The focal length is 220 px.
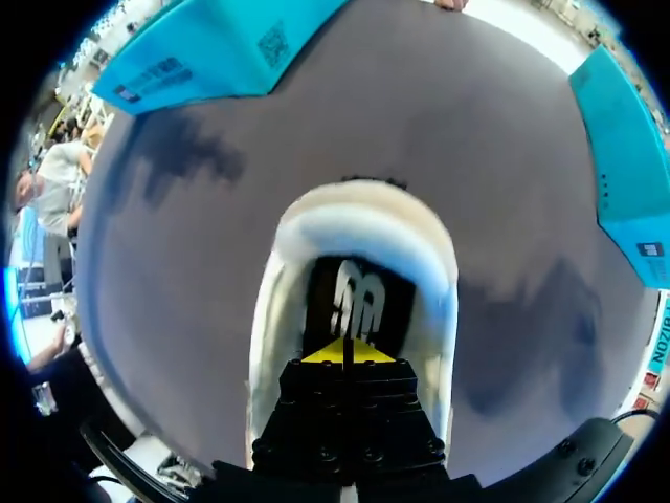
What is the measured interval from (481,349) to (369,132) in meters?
0.206

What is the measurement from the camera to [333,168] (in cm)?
16.2

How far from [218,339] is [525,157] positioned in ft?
1.131

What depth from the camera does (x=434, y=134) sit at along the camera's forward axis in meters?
0.155

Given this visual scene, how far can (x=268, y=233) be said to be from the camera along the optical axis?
16.7 centimetres

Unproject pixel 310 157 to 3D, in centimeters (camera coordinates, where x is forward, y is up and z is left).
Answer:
(16.4, 8.1, 3.2)

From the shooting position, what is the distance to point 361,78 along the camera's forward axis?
0.525ft

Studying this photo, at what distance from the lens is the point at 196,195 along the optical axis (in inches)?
6.85

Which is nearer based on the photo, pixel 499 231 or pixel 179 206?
pixel 499 231

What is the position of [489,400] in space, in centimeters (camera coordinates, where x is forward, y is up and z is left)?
(15.2, -14.3, -13.9)

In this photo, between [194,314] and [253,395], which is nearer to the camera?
[253,395]

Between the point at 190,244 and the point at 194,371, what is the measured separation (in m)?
0.143

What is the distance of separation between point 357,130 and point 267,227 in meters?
0.109

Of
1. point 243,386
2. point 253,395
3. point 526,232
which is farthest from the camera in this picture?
point 243,386

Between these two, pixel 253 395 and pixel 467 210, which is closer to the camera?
pixel 253 395

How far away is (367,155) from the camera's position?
16.0 cm

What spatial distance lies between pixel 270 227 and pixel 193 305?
0.117 m

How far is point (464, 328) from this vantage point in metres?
0.155

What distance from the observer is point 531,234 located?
14.8 cm

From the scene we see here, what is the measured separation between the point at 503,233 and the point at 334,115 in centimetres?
17.4

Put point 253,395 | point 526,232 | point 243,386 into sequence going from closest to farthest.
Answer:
1. point 253,395
2. point 526,232
3. point 243,386

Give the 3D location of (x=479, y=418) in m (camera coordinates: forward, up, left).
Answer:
(0.153, -0.167, -0.135)

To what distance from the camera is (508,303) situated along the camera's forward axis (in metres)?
0.151
